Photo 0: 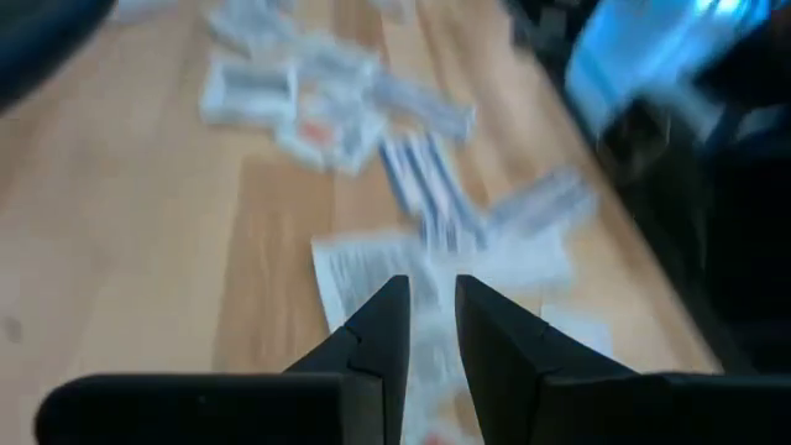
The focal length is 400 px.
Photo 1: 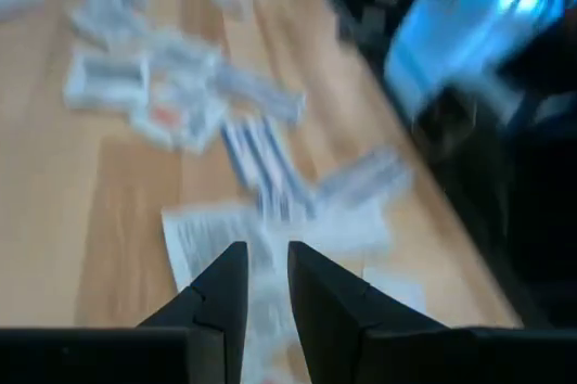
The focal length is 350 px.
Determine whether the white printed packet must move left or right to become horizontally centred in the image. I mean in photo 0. Right
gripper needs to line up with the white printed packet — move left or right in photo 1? Left
